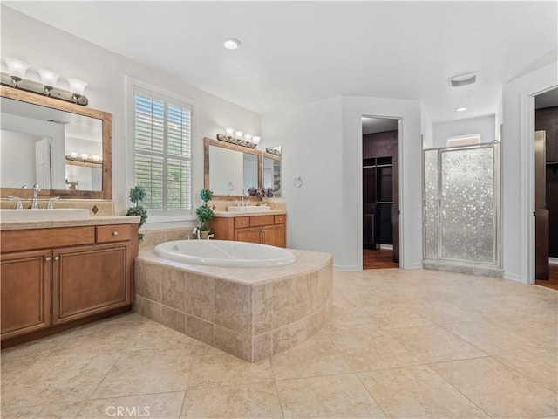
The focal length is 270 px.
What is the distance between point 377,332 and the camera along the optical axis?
6.75 feet

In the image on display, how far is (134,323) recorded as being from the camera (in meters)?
2.24

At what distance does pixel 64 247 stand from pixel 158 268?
0.67m

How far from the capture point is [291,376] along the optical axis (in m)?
1.52

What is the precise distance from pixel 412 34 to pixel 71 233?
3.30 meters

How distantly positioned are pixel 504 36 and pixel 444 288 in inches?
101

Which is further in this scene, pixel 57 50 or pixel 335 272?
pixel 335 272

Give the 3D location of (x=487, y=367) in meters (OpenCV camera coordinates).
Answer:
(1.21, 0.92, 1.59)

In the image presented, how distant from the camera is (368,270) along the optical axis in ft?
13.3

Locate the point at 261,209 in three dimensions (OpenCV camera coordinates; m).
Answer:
(-0.27, 0.01, 4.32)

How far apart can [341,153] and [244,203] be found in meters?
1.69

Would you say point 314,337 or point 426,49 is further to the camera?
point 426,49

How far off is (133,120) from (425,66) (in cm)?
331

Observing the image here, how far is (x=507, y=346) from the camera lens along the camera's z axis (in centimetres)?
182

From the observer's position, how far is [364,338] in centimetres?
196

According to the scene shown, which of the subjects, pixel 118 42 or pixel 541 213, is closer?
pixel 118 42

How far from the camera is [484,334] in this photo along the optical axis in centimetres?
200

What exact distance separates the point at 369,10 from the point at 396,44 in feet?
2.09

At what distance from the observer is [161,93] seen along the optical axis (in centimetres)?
328

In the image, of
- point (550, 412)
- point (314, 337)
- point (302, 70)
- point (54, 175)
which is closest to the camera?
point (550, 412)

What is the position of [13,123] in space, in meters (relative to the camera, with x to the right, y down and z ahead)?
(-2.16, -0.70, 2.23)

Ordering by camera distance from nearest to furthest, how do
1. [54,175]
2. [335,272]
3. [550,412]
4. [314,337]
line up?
[550,412], [314,337], [54,175], [335,272]

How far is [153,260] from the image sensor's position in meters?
2.31
